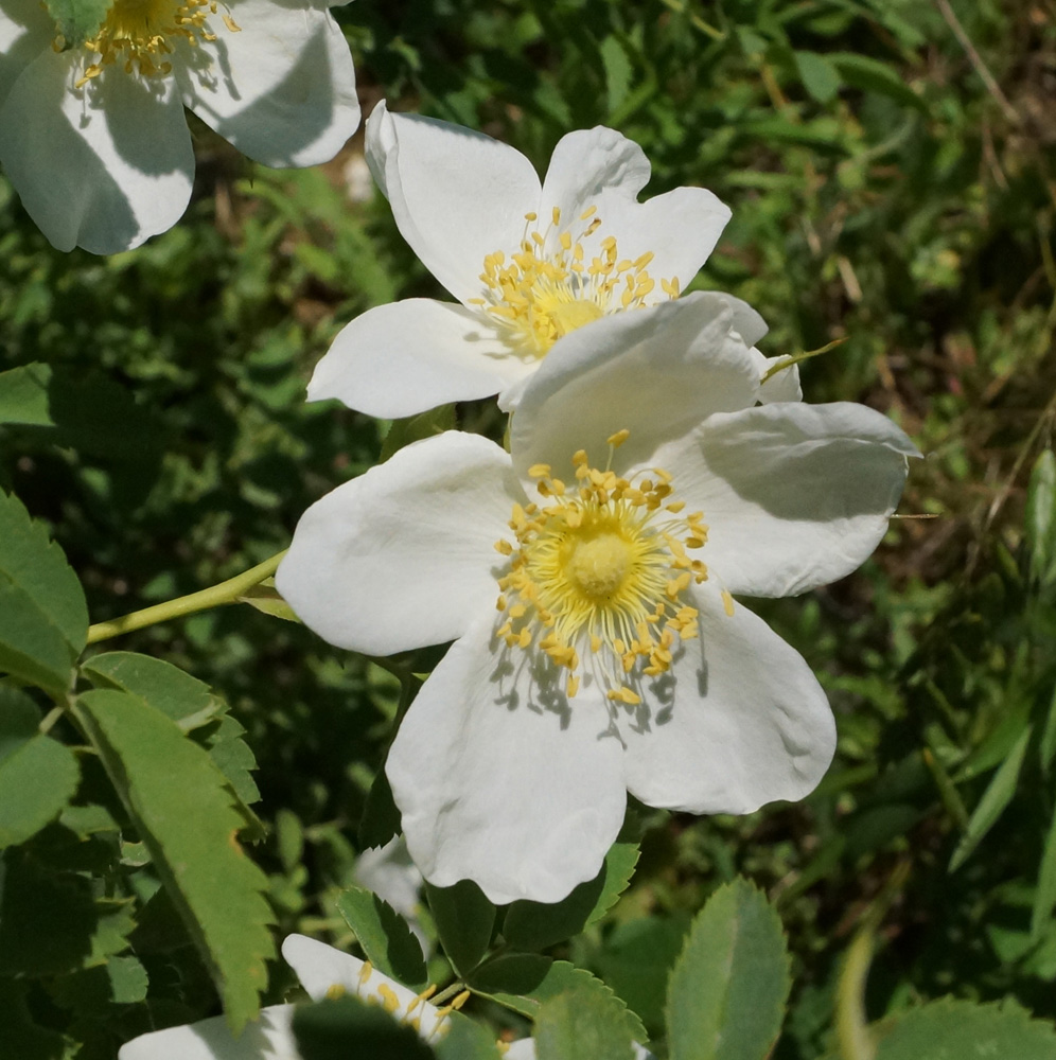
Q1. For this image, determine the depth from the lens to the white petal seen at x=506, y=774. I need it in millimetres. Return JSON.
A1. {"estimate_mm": 141}

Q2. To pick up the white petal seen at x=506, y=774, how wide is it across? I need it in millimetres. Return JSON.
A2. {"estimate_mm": 22}

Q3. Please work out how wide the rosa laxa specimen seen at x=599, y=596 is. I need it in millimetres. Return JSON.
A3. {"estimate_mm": 45}

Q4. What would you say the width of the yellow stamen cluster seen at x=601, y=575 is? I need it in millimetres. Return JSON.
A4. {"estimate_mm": 17}

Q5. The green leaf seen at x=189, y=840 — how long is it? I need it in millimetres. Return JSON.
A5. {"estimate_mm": 23}

